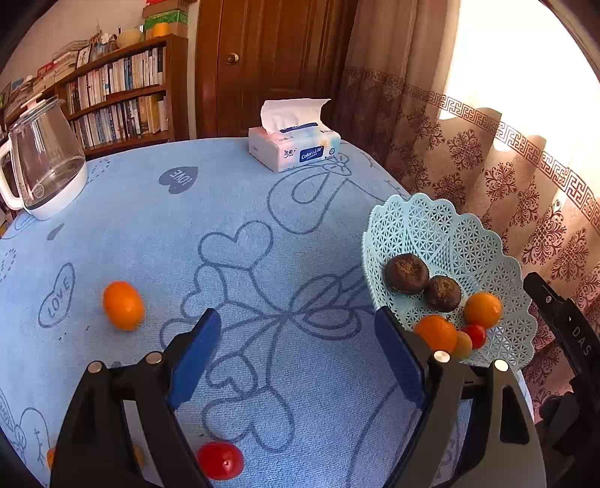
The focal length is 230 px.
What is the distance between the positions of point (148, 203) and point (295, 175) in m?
0.206

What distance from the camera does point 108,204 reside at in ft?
0.778

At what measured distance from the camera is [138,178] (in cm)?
28.4

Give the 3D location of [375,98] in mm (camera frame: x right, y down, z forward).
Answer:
(317, -608, 761)

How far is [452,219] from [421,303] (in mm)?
116

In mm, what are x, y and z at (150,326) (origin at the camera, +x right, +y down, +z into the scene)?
(-119, 63, 151)

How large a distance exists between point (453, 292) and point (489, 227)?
52.3cm

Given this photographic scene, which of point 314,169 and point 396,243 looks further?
point 314,169

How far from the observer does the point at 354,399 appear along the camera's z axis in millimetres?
135

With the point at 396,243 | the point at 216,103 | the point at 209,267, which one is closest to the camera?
the point at 209,267

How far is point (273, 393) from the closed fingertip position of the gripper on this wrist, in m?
0.066

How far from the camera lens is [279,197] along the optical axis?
0.915ft

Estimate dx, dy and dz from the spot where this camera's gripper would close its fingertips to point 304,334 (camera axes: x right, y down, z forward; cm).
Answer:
(0.6, 3.1, 3.8)

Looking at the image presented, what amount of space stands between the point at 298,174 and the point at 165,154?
0.803 feet

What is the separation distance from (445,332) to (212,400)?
17.5 centimetres

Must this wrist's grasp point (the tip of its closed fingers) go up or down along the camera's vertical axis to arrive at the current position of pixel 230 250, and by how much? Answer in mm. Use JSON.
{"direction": "up", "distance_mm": 33}

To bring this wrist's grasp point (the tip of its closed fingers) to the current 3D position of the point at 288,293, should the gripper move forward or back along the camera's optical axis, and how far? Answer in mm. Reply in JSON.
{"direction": "forward", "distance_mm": 61}

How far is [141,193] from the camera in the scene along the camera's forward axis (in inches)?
10.24

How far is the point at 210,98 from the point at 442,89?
3.678ft

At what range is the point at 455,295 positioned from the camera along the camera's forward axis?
17.3cm

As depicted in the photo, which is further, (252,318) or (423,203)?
(423,203)

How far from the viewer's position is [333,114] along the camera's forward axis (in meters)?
1.039

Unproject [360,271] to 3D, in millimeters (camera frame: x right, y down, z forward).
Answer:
(61, 22, 217)

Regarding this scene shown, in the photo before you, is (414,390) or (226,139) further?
(226,139)

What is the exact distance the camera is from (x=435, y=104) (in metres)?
0.547

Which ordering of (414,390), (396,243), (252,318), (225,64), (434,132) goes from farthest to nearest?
(225,64)
(434,132)
(396,243)
(252,318)
(414,390)

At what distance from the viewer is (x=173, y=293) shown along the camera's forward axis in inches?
6.87
